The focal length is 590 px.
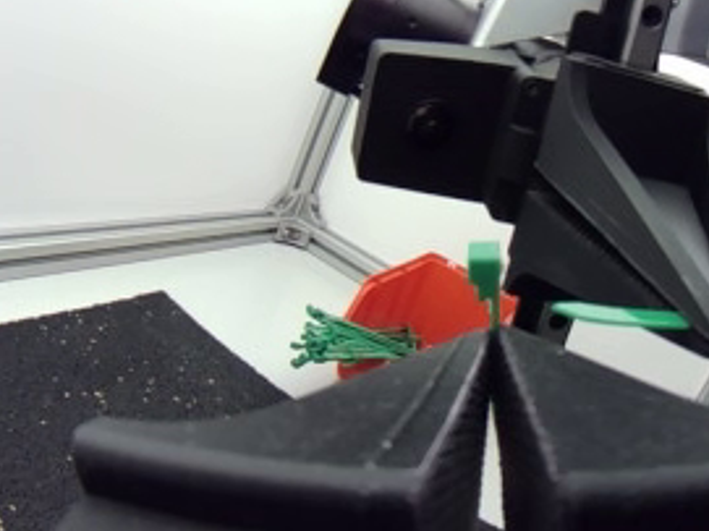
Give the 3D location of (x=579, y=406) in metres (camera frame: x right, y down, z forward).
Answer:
(0.024, 0.016, 0.061)

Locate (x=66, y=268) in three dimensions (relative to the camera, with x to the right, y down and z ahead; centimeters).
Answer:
(-32.9, 1.3, 61.9)

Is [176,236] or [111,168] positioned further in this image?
[176,236]

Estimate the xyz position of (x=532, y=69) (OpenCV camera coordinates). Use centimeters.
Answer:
(5.3, -6.0, 16.8)

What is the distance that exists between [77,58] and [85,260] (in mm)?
222

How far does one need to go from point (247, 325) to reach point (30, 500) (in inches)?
14.86

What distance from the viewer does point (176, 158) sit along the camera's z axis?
74.8 centimetres

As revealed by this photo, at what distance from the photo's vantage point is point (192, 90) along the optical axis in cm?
70.9

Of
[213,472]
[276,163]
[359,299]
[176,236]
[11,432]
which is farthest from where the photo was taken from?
[276,163]

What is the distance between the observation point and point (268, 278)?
2.695 ft

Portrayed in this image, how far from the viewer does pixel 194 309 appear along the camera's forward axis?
0.67 m

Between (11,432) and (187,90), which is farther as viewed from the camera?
(187,90)

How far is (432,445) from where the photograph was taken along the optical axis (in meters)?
0.05

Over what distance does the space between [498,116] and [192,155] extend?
654 millimetres

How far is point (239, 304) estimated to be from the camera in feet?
2.38

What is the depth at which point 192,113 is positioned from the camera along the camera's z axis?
728mm

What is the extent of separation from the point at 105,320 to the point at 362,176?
1.488 feet

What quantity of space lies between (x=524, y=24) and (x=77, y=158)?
0.56 m

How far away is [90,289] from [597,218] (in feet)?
1.98

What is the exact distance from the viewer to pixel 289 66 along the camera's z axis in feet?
2.72

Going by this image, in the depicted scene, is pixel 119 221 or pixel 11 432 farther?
pixel 119 221

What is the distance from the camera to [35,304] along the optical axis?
1.775 ft

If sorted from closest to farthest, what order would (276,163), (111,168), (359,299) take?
(359,299)
(111,168)
(276,163)
